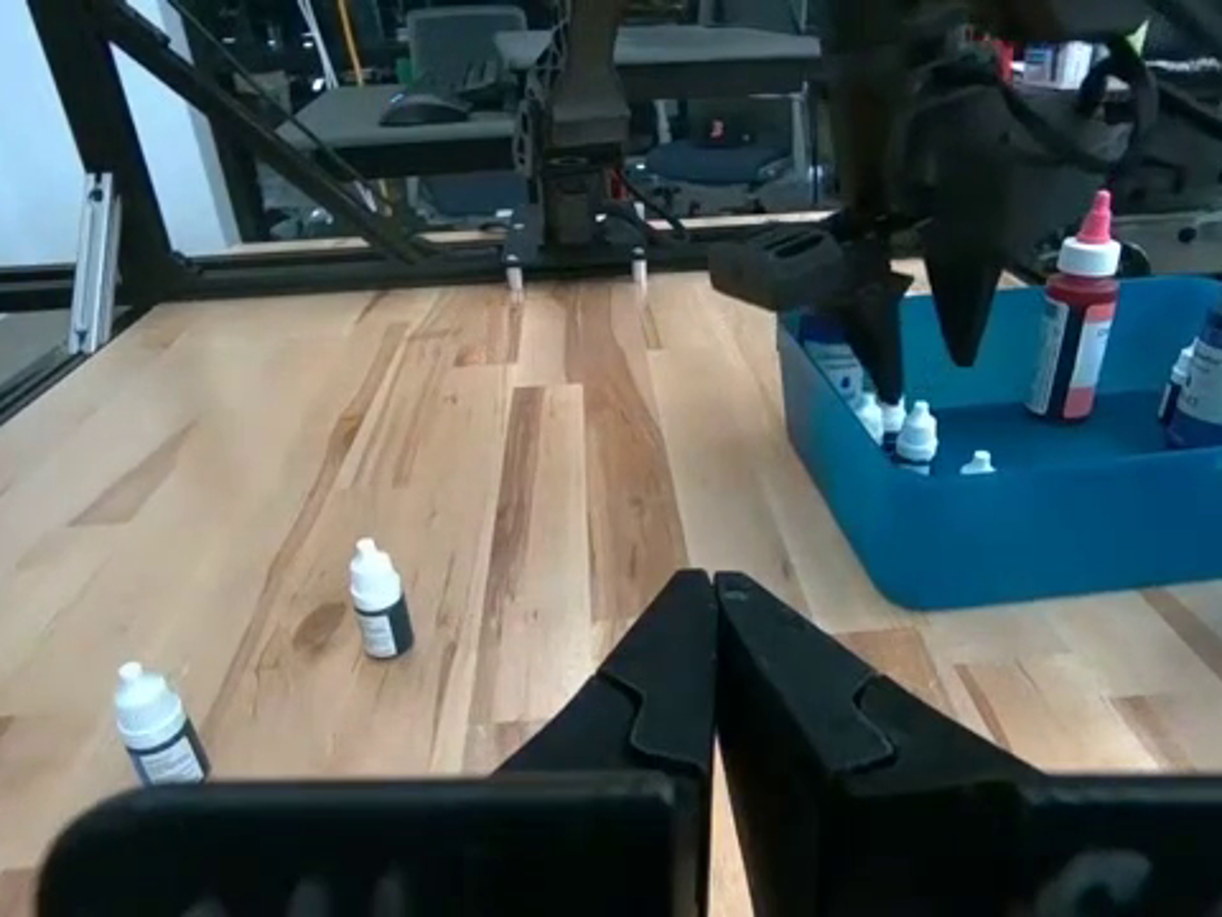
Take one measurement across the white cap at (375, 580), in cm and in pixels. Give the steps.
Real span ≈ 2.6 cm
Edges: (371, 537), (378, 608)
Apparent span = √((378 - 371)² + (608 - 537)²) = 71 px
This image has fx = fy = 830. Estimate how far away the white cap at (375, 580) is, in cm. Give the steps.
Depth = focal length · real span / apparent span = 830 · 2.6 / 71 = 30.4 cm
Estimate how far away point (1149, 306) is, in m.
0.462
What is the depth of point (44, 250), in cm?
255.1
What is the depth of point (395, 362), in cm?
57.4
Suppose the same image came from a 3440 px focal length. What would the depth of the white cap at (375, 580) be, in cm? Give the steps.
Depth = focal length · real span / apparent span = 3440 · 2.6 / 71 = 126.0 cm
